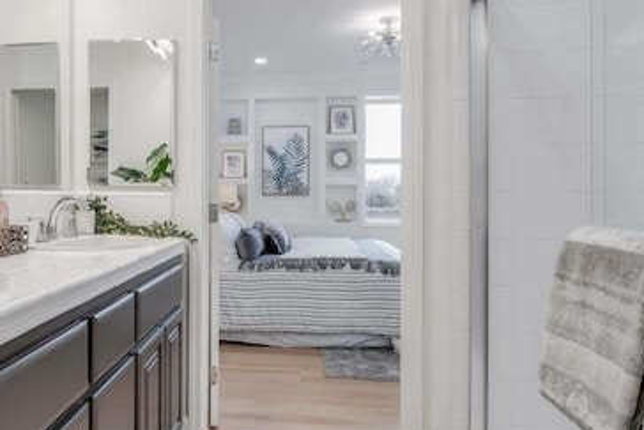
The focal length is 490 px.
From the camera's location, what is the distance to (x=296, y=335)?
337 cm

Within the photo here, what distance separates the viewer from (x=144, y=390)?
1347 mm

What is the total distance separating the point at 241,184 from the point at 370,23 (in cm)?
223

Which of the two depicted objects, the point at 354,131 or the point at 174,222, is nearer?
the point at 174,222

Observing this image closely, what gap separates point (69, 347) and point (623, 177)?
1.38m

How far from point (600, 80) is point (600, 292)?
2.45 feet

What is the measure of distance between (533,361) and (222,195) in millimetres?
3890

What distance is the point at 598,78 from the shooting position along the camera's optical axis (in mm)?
1554

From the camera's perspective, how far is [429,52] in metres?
2.01

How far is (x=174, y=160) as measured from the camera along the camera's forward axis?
1.99 metres

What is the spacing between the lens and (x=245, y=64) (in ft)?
17.0

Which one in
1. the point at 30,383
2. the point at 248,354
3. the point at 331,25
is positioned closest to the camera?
the point at 30,383

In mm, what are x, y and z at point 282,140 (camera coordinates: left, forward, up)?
(496, 5670, 858)

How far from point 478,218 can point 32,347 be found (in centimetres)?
151

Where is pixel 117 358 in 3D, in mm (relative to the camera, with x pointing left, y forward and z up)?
(501, 1135, -350)

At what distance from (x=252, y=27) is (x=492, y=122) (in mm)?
2860

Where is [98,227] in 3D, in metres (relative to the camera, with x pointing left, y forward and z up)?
(0.94, 1.93, -0.05)

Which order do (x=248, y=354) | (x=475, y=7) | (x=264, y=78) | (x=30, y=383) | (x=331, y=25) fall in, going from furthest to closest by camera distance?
1. (x=264, y=78)
2. (x=331, y=25)
3. (x=248, y=354)
4. (x=475, y=7)
5. (x=30, y=383)

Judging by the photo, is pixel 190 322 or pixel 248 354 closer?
pixel 190 322

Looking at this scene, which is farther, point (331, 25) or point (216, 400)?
point (331, 25)

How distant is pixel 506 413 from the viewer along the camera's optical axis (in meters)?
1.85

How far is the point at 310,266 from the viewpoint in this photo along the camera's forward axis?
3.43m

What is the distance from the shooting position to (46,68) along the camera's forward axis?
1.85m
